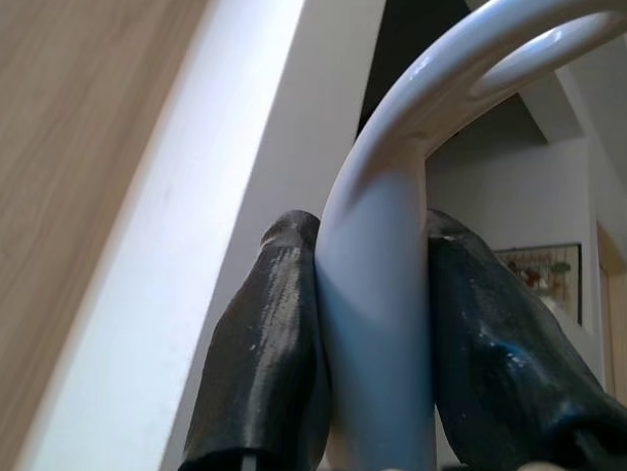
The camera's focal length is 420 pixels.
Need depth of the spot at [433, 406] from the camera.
71 mm

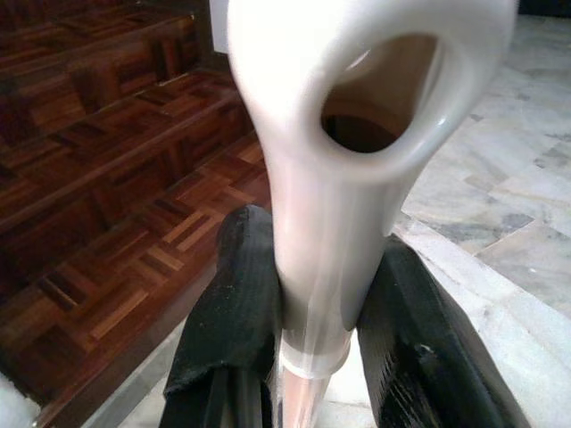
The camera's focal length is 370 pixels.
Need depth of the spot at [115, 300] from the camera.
721 mm

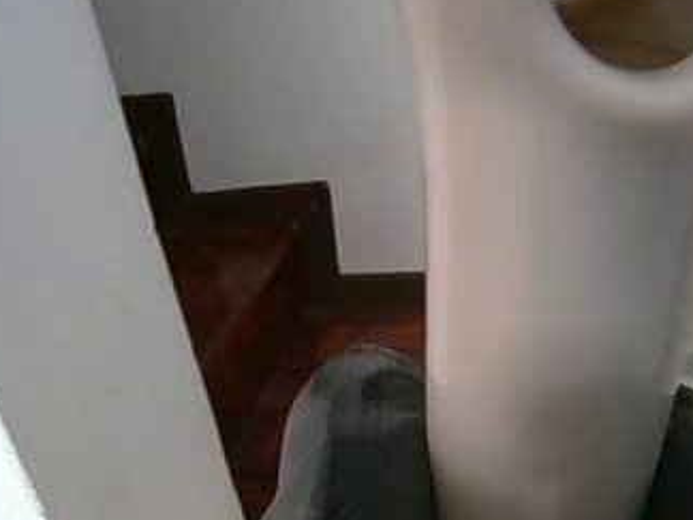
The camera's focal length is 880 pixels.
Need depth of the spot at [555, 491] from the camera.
68 mm

